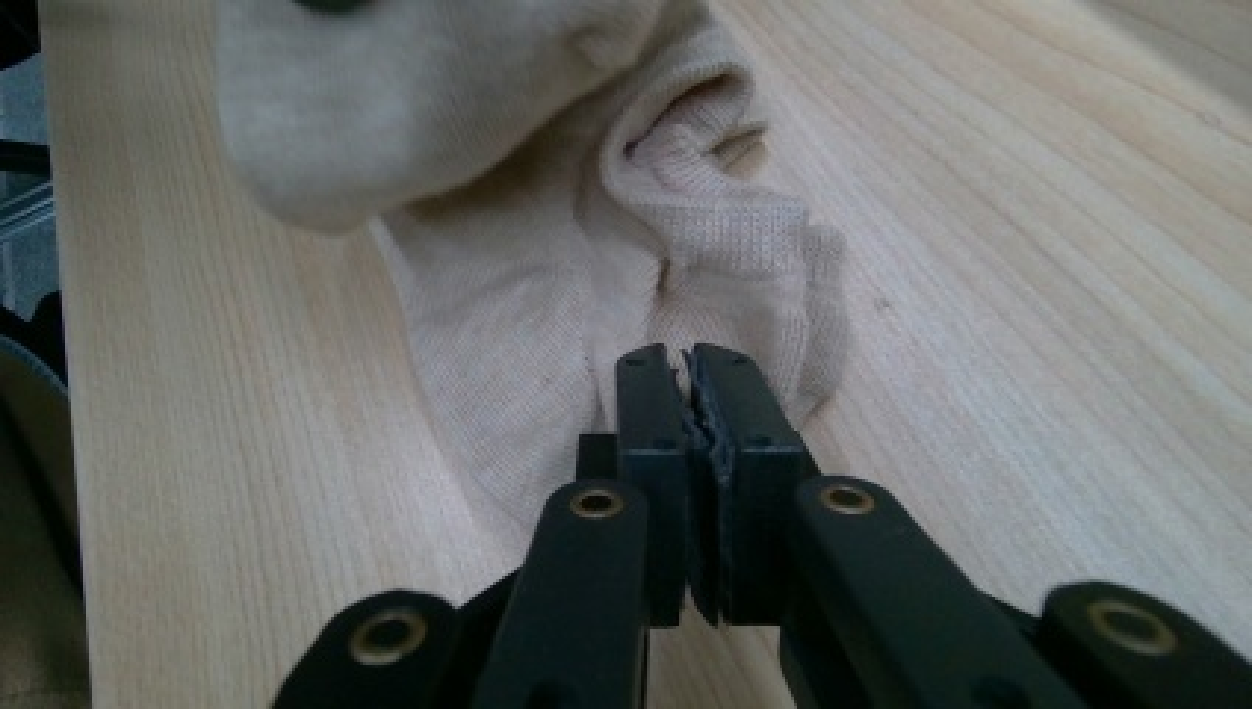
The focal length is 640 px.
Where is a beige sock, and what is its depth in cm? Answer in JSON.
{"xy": [580, 243], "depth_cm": 11.9}
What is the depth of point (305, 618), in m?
0.113
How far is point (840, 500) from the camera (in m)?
0.065
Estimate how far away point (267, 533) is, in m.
0.121
